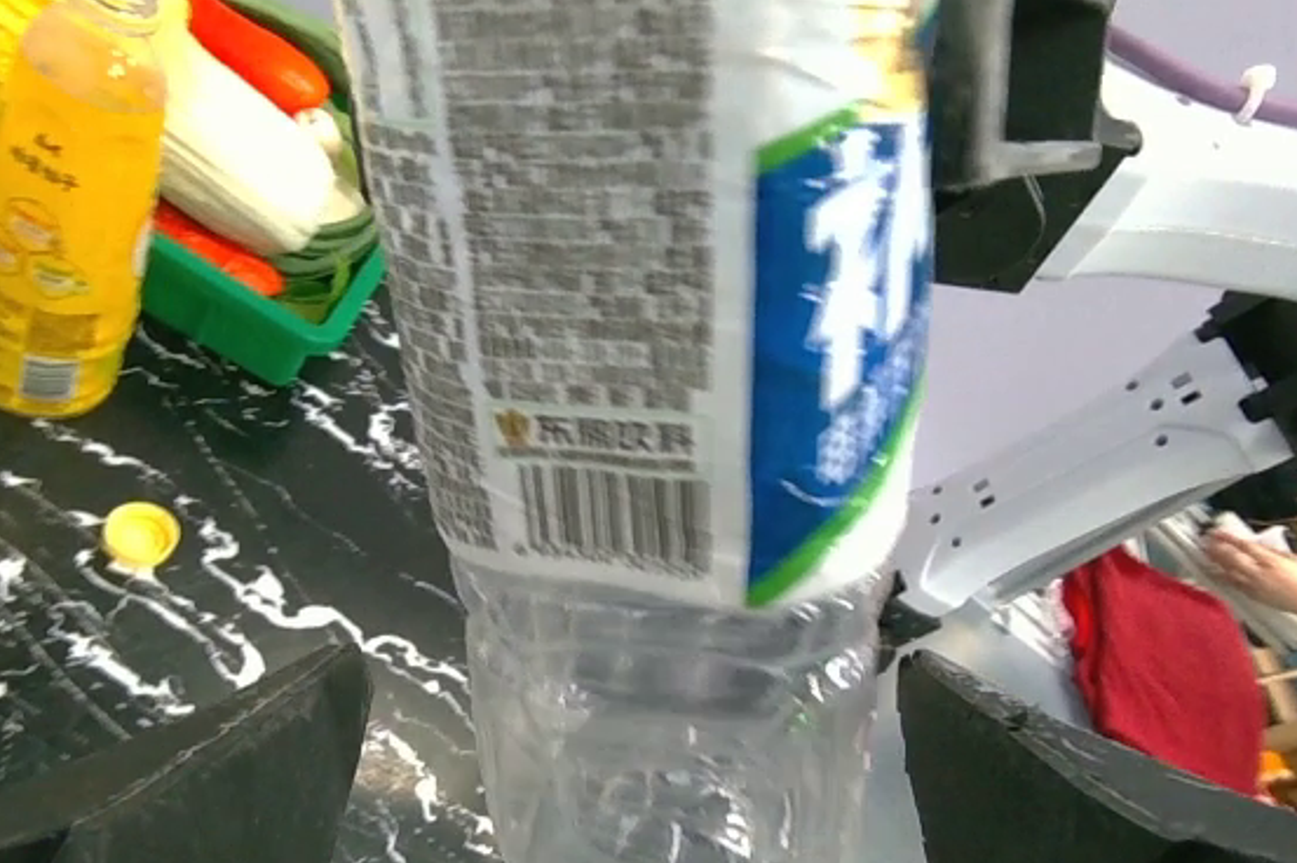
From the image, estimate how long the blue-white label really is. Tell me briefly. Looks like 4.1 cm.
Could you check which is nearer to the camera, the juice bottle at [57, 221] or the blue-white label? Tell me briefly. Closer: the blue-white label
